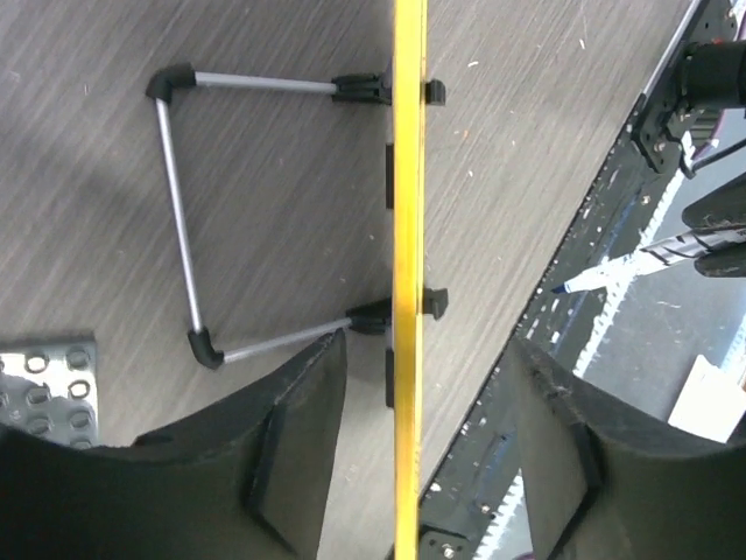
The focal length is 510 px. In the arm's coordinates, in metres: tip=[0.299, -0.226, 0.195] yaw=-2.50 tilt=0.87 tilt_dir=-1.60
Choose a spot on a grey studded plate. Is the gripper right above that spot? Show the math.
Grey studded plate: pixel (23, 385)
Going straight down, the gripper lands at: (242, 257)
Error right in the image ≈ -0.108 m
Error up in the image ≈ -0.048 m
Image right, in the arm's axes = (cos(yaw), sin(yaw)) = (cos(-2.50), sin(-2.50)) = (-0.801, -0.598)
Image up, in the arm's axes = (-sin(yaw), cos(yaw)) = (0.598, -0.801)
Move = error right * image right + error up * image up = -0.108 * (-0.801, -0.598) + (-0.048) * (0.598, -0.801) = (0.058, 0.103) m
Target = tip + move = (0.299, -0.226) + (0.058, 0.103) = (0.357, -0.123) m
Length of the move = sqrt(0.058^2 + 0.103^2) = 0.118 m
Lined up (within 0.02 m)? 0.118 >= 0.02, so no
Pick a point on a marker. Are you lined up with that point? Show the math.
Marker: pixel (689, 245)
Going straight down, the gripper lands at: (242, 257)
Error right in the image ≈ 0.096 m
Error up in the image ≈ 0.023 m
Image right, in the arm's axes = (cos(yaw), sin(yaw)) = (cos(-2.50), sin(-2.50)) = (-0.801, -0.598)
Image up, in the arm's axes = (-sin(yaw), cos(yaw)) = (0.598, -0.801)
Move = error right * image right + error up * image up = 0.096 * (-0.801, -0.598) + 0.023 * (0.598, -0.801) = (-0.063, -0.076) m
Target = tip + move = (0.299, -0.226) + (-0.063, -0.076) = (0.236, -0.302) m
Length of the move = sqrt((-0.063)^2 + (-0.076)^2) = 0.099 m
Lined up (within 0.02 m)? 0.099 >= 0.02, so no
